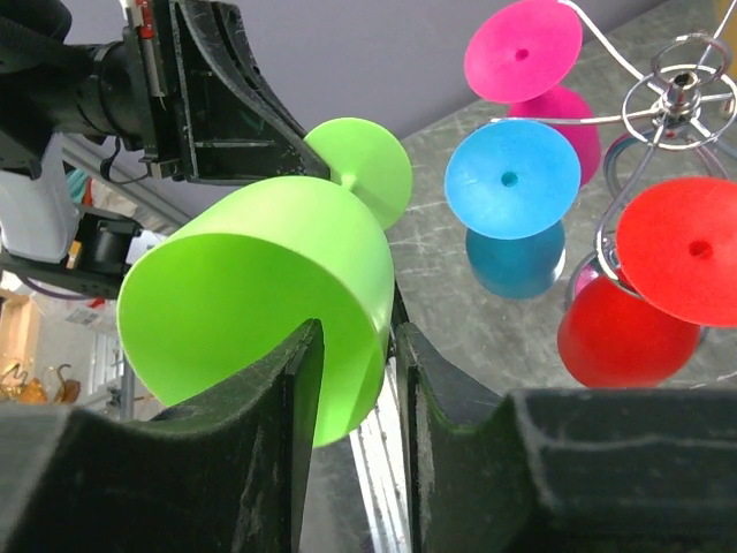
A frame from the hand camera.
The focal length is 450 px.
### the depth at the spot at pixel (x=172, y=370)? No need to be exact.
15 cm

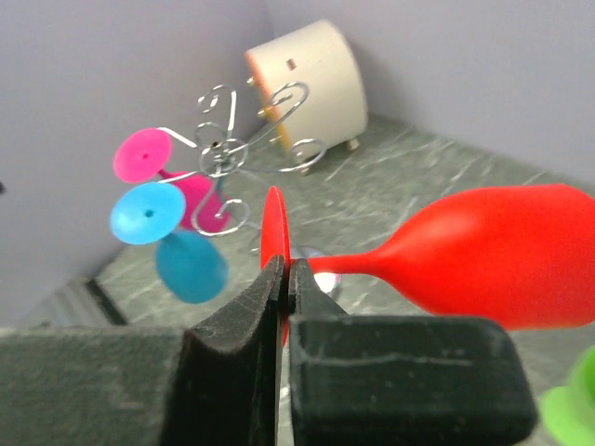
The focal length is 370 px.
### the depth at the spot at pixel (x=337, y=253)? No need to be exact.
68 cm

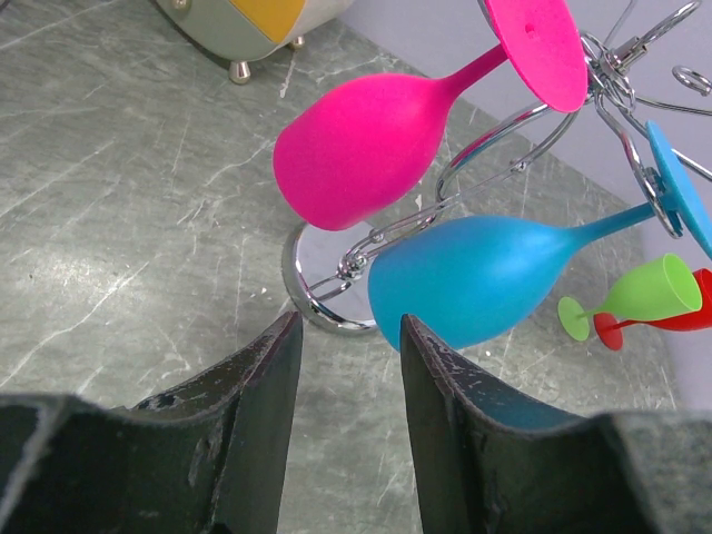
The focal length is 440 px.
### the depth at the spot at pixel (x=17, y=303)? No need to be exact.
33 cm

